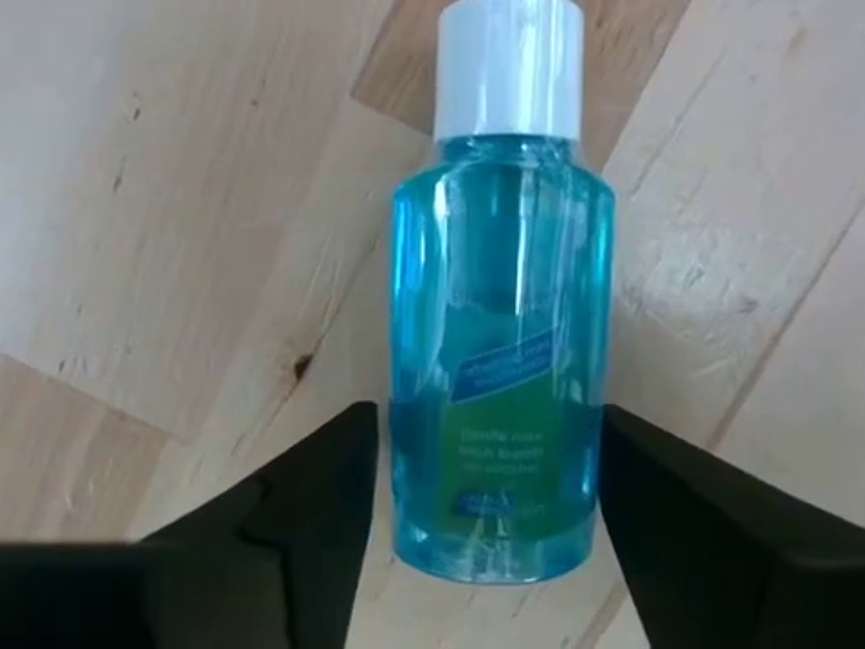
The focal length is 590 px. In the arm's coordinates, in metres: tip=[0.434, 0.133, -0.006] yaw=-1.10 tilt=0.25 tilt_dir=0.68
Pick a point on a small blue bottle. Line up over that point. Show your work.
Small blue bottle: at (503, 368)
Spot straight below the gripper: (485, 426)
Gap right in the image: about 0.002 m
Gap up in the image: about 0.015 m
Image right, in the arm's axes = (cos(yaw), sin(yaw)) = (cos(-1.10), sin(-1.10)) = (0.454, -0.891)
Image up, in the arm's axes = (-sin(yaw), cos(yaw)) = (0.891, 0.454)
Move = gap right * image right + gap up * image up = 0.002 * (0.454, -0.891) + 0.015 * (0.891, 0.454) = (0.014, 0.005) m
Goal = tip + move = (0.434, 0.133) + (0.014, 0.005) = (0.448, 0.138) m
Distance to move = sqrt(0.014^2 + 0.005^2) = 0.015 m
Lined up to begin with (within 0.02 m)? 0.015 < 0.02, so yes
